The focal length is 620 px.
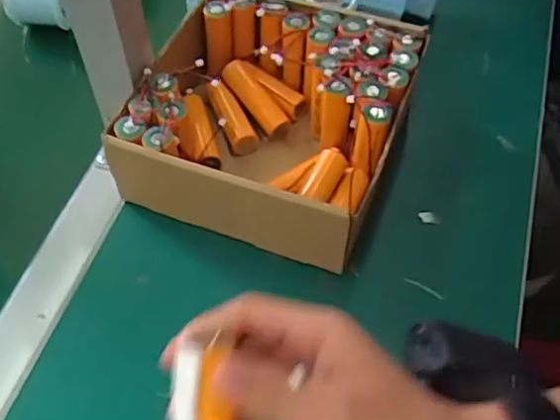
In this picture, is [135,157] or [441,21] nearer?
[135,157]

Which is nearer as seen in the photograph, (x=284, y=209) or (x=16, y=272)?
(x=284, y=209)

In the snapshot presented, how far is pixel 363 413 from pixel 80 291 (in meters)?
0.24

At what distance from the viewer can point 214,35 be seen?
0.52 m

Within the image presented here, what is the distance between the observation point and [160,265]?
1.411 feet

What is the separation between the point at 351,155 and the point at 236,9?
0.489 ft

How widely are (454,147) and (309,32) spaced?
0.15 meters

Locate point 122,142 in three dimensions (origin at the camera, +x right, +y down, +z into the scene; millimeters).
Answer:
(-107, -46, 414)

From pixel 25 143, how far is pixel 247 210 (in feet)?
1.44

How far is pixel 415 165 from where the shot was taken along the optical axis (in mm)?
493

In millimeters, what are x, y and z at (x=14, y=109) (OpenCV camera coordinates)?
(-307, -117, 696)

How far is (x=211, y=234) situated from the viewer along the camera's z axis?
17.98 inches

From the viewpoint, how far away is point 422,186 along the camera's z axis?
0.49 m

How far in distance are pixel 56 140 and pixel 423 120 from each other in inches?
17.64

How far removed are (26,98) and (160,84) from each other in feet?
1.03

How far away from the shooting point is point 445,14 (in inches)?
24.71

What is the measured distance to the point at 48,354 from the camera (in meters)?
0.40

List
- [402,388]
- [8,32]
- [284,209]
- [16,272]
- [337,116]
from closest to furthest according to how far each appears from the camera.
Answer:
[402,388]
[284,209]
[337,116]
[8,32]
[16,272]

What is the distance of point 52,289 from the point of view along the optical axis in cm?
43.0

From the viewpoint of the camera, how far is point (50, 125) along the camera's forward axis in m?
0.72

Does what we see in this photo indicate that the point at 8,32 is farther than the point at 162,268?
Yes

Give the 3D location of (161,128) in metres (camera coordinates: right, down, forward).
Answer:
(-0.082, -0.056, 0.421)

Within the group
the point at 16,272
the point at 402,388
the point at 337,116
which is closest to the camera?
the point at 402,388
